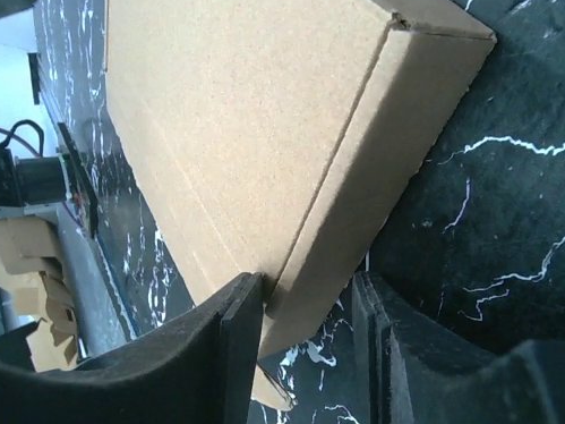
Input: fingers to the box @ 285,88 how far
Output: Approximately 0.063 metres.
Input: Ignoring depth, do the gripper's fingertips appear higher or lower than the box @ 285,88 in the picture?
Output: Lower.
